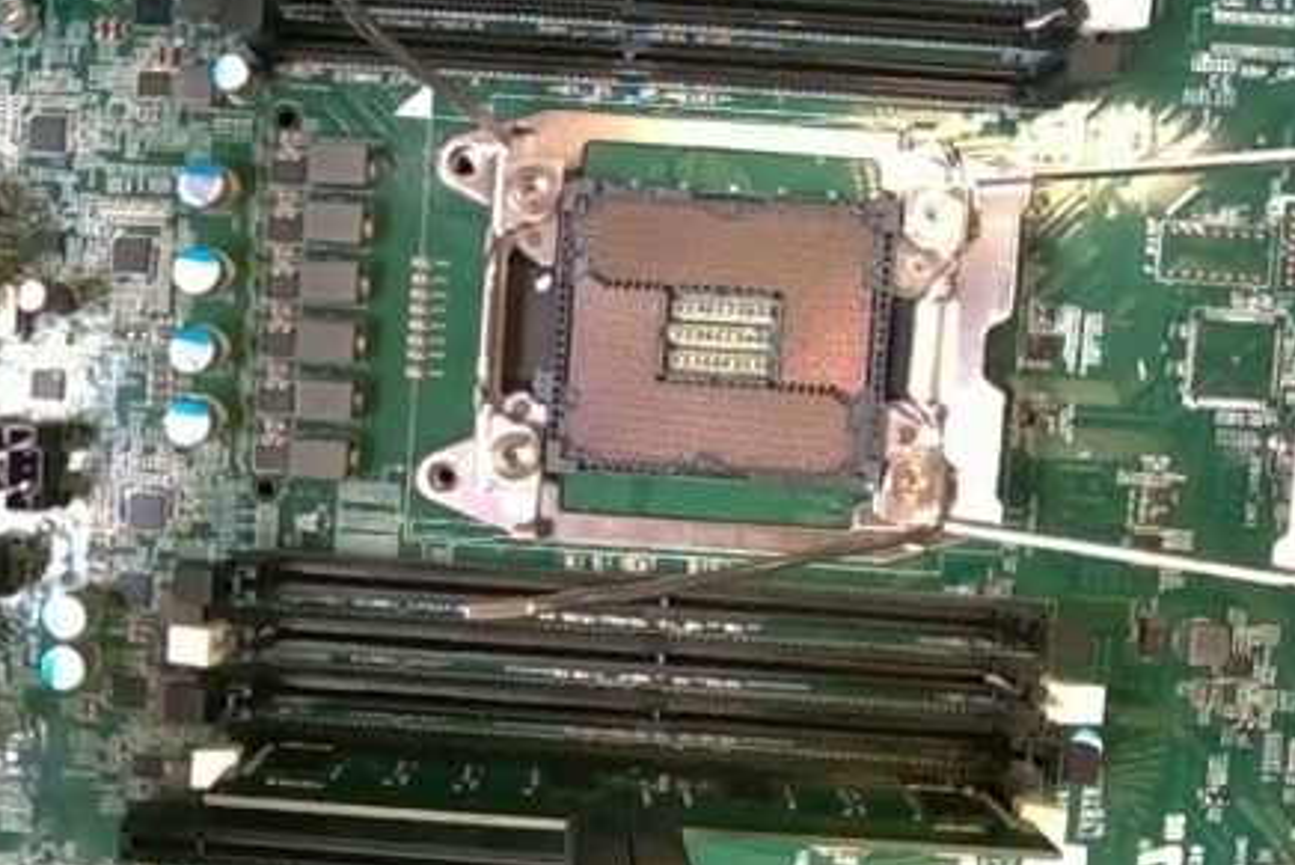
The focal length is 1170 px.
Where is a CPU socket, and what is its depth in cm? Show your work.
Position in the image: (749, 337)
Edge pixels: (481, 320), (982, 354)
Size in the image = √((982 - 481)² + (354 - 320)²) = 502 px
Actual size ≈ 8.6 cm
Depth = focal length × actual size / size in the image = 1170 × 8.6 / 502 = 20.0 cm
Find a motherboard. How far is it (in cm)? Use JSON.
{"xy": [972, 233], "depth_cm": 20.2}
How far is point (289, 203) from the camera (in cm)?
20.9
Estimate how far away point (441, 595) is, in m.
0.207
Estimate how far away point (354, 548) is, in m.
0.212
